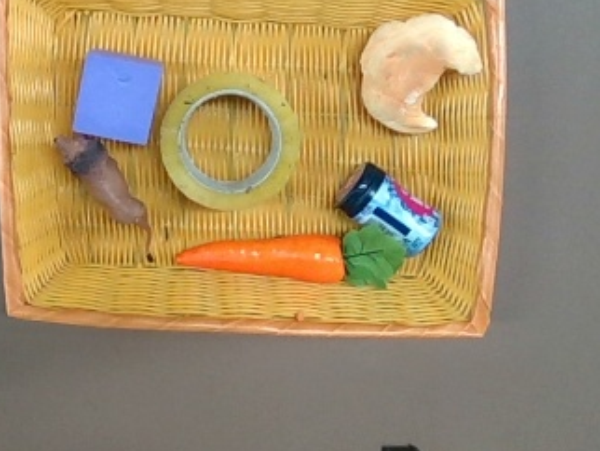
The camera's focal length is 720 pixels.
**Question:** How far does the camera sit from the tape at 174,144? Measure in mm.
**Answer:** about 563 mm

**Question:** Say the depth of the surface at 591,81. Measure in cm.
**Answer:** about 64.6 cm

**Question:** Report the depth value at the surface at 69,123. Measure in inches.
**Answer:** about 23.2 in

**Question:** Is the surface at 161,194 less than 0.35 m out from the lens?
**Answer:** no

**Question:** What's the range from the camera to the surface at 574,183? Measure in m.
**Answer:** about 0.660 m

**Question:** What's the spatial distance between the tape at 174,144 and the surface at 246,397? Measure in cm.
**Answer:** about 24.6 cm

